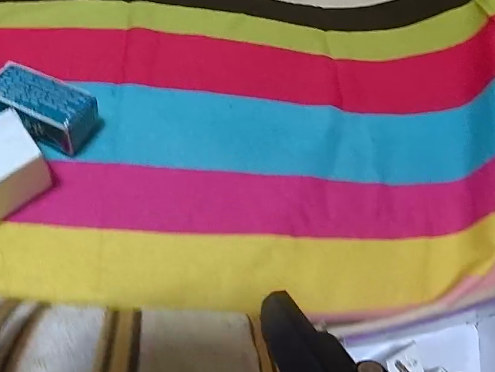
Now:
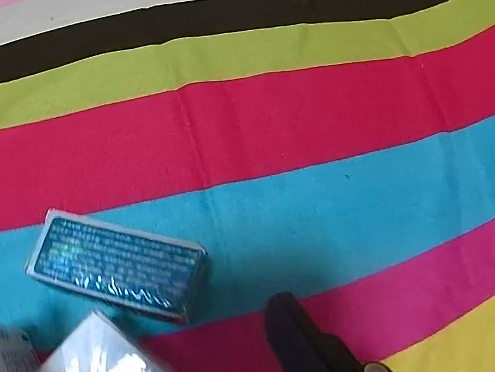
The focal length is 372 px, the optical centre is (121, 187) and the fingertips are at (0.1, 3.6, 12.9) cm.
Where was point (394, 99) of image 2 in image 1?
[300, 77]
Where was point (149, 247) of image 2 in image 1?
[60, 87]
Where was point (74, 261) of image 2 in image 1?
[11, 86]
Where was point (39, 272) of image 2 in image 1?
out of view
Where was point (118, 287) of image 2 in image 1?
[31, 103]
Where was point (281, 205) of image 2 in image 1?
[170, 107]
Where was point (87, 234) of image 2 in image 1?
[26, 74]
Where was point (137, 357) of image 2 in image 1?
[27, 140]
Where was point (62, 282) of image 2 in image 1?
out of view
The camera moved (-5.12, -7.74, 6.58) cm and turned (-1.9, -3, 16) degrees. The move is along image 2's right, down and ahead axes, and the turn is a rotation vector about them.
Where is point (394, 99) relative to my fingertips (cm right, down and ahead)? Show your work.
Same point in image 1: (300, 77)
Lens distortion: too large to triangulate
Depth by eye ≈ 18.4 cm
Right of the camera ≈ 17.3 cm
Down from the camera ≈ -5.6 cm
Offset = (right, down, depth) - fingertips = (17.3, -5.6, 18.4) - (0.1, 3.6, 12.9) = (17.2, -9.2, 5.5) cm
Between the fingers? no
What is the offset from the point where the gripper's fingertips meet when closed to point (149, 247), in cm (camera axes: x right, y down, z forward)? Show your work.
Same point in image 1: (60, 87)
Lens distortion: small
Corrected for the turn = (60, 87) rotated by (1.9, 3, -16) degrees = (52, 93)
Disparity in y = 93 - 247 = -154 px
Pixels from centre = 93 - 187 = -94 px
Depth = (focal length * move down - pixels from centre * move ahead) / disparity = (372 * (-7.74) - (-94) * 6.58) / (-154) = (-2879.28 - (-618.52)) / (-154) = -2260.76 / (-154) = 14.7 cm
Right of the camera = (x - centre x) * depth / focal length = (149 - 121) * 14.7 / 372 = 1.1 cm
Down from the camera = (y - centre y) * depth / focal length = (247 - 187) * 14.7 / 372 = 2.4 cm
Offset = (right, down, depth) - fingertips = (1.1, 2.4, 14.7) - (0.1, 3.6, 12.9) = (1.0, -1.2, 1.8) cm
Between the fingers? no
